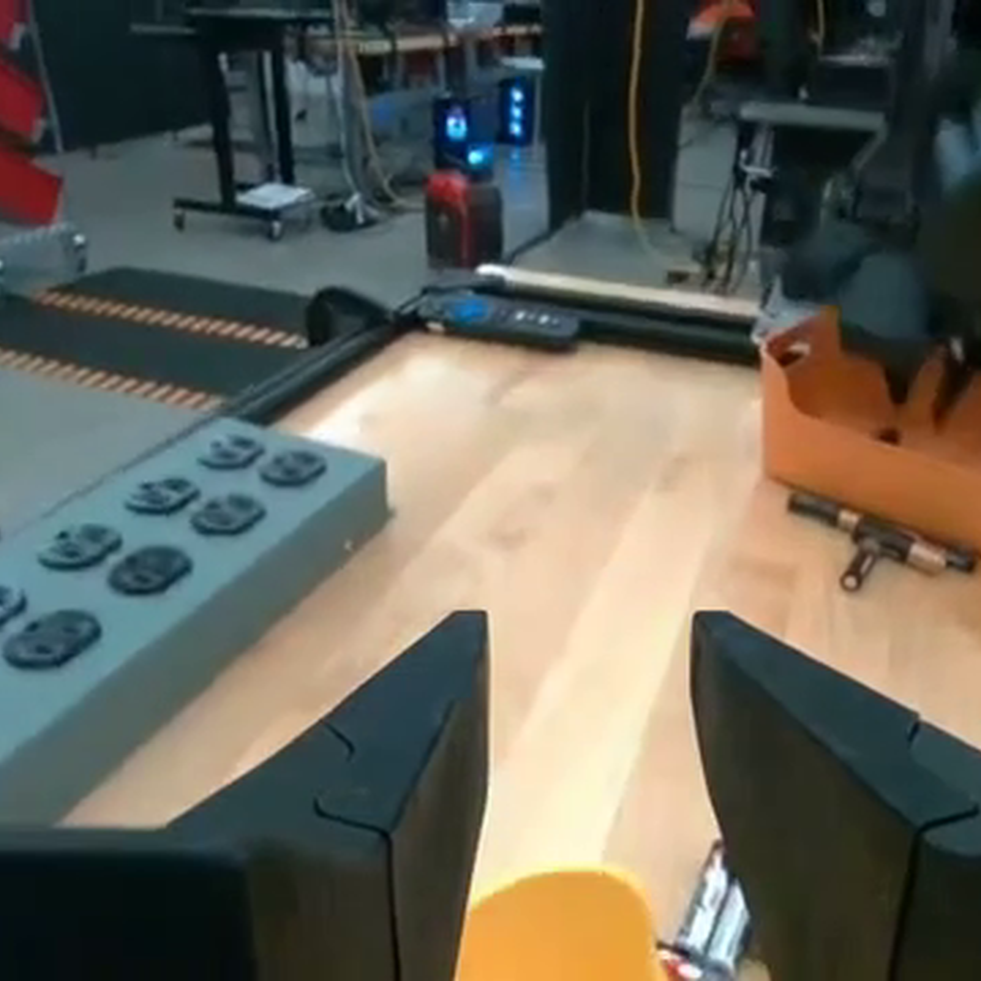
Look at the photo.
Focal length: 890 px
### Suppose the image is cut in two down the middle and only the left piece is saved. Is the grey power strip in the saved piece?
yes

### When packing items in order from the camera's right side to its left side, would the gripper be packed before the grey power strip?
yes

